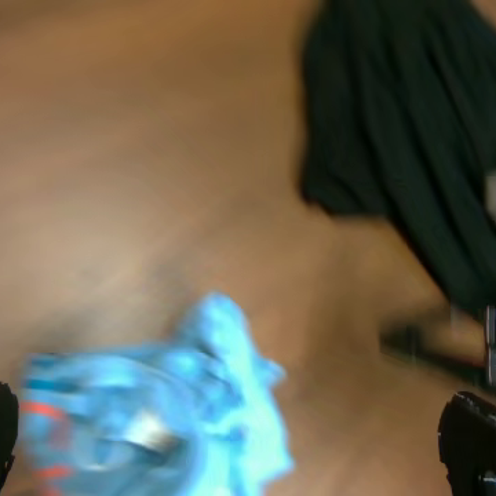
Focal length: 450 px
Along the gripper's pointing direction, would the blue fabric near [192, 380] lie beyond a 10 centimetres advance? (Y/N)
Y
Exercise: find the lateral displacement from the fingertips to the blue fabric near [192, 380]. Tell me briefly.
It comes to 3.0 centimetres left.
